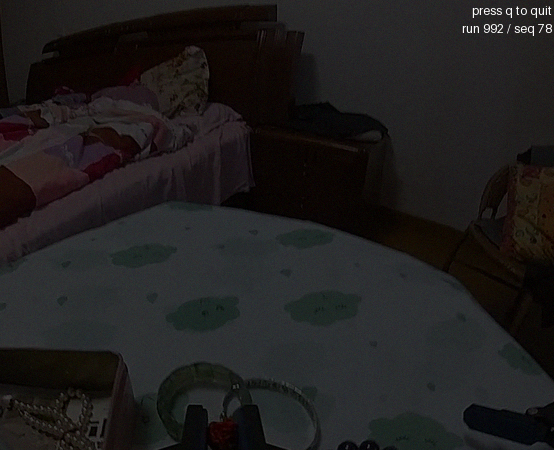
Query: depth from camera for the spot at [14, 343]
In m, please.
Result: 0.265 m
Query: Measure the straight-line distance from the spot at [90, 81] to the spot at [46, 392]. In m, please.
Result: 2.342 m
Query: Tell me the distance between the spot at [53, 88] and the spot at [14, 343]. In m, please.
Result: 2.571 m
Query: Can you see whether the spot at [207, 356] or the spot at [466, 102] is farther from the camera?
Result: the spot at [466, 102]
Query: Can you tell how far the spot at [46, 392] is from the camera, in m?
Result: 0.223 m
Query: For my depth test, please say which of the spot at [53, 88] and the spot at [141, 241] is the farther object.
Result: the spot at [53, 88]
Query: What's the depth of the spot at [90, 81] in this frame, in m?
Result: 2.091 m
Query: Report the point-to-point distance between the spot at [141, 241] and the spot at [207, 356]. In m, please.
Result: 0.193 m
